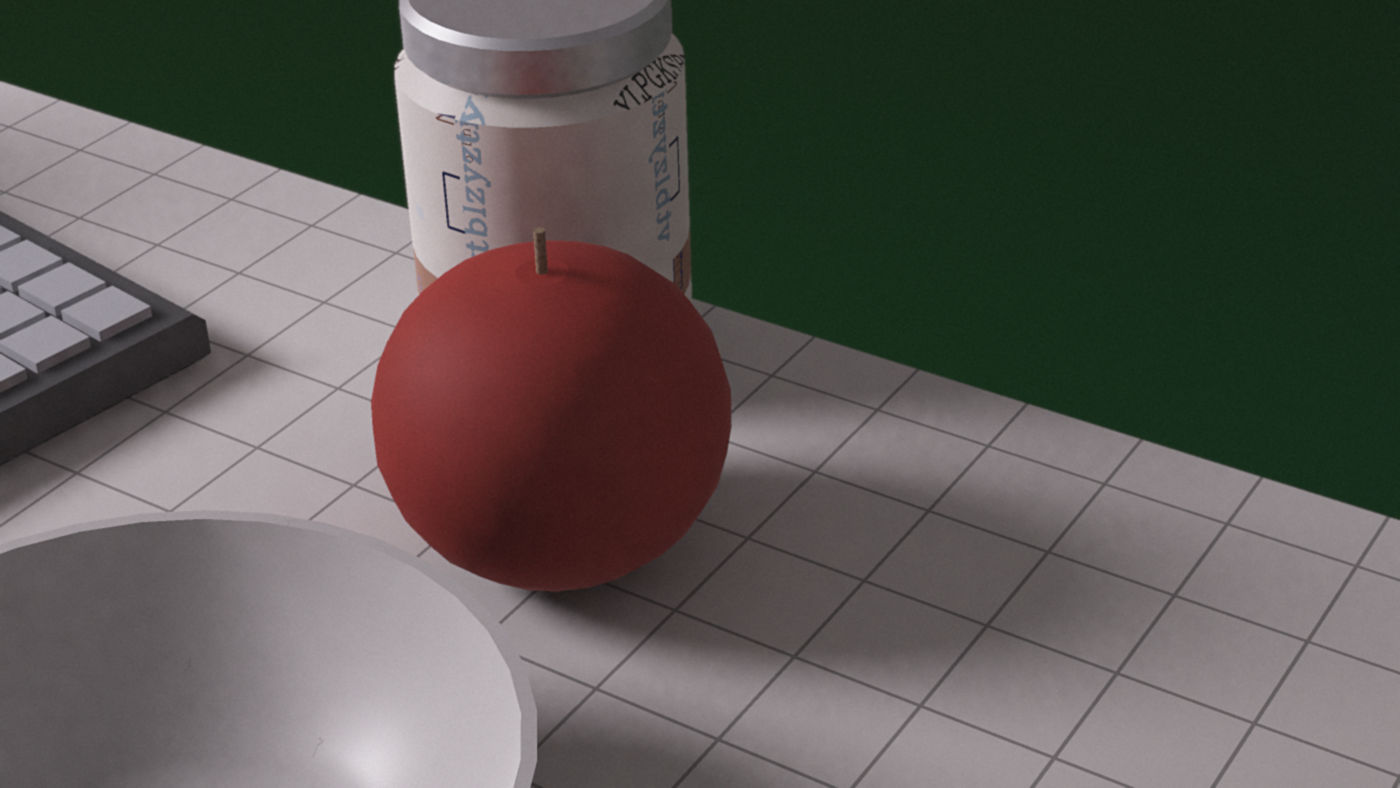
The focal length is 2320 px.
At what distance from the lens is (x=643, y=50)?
543 millimetres

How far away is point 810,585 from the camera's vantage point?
521mm

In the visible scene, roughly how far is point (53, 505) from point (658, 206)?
16.1 centimetres

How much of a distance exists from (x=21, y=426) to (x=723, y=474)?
0.17m

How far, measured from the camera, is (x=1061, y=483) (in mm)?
551

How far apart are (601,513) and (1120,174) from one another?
2.24m

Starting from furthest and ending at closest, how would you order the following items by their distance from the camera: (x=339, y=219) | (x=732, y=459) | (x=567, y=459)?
(x=339, y=219) > (x=732, y=459) > (x=567, y=459)

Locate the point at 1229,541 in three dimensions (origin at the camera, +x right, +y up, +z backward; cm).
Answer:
(12.1, -3.4, -53.1)

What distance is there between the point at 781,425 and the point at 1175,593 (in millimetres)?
110

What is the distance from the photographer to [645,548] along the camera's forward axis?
0.50 meters

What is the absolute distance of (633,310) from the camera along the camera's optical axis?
490mm

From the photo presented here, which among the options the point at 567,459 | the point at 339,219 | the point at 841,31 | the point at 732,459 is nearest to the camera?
the point at 567,459

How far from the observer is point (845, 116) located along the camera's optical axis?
2.78 metres

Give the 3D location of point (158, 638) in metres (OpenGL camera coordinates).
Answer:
(-0.111, -0.050, -0.478)

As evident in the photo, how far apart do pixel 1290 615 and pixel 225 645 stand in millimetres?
229

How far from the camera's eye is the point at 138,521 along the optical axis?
477 mm

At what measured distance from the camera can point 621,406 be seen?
0.48 meters

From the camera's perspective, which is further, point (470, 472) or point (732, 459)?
point (732, 459)

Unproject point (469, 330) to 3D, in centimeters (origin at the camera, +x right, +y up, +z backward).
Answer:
(-4.8, 1.3, -48.4)

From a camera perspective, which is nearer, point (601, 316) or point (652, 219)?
point (601, 316)

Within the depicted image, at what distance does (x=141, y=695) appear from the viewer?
475mm

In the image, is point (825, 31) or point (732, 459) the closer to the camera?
point (732, 459)
